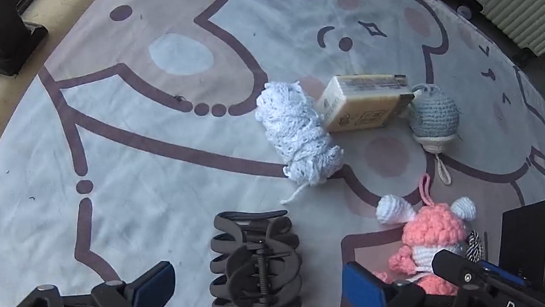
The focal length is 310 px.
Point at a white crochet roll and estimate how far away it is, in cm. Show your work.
Position in the image: (302, 138)
Edges: (283, 82), (314, 185)
Size in pixels = sqrt((314 - 283)^2 + (185 - 82)^2) = 108 px
True size ≈ 8.2 cm
Depth = focal length * true size / size in pixels = 310 * 8.2 / 108 = 23.5 cm
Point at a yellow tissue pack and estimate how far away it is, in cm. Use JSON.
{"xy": [365, 102], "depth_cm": 22.5}
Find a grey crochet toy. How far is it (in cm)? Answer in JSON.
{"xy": [433, 117], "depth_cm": 24.8}
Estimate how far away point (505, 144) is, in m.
0.326
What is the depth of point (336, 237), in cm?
24.6
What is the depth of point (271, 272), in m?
0.200
